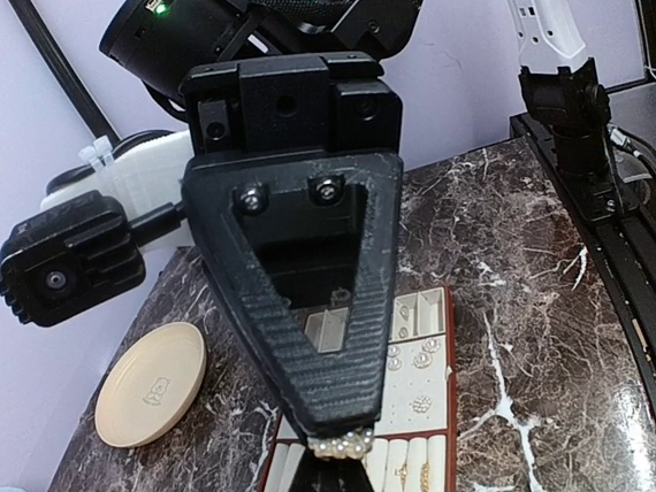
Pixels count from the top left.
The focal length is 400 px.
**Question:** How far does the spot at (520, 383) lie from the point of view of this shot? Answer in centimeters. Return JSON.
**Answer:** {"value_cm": 27.4}

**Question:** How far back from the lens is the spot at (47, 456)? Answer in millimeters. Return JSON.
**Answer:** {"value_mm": 441}

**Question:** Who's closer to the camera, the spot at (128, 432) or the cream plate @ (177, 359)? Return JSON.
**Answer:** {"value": "spot at (128, 432)"}

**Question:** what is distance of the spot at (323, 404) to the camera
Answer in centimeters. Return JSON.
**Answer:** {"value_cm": 7.3}

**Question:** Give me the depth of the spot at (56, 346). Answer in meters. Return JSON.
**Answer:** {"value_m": 0.529}

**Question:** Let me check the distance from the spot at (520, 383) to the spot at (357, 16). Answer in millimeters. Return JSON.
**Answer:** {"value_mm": 280}

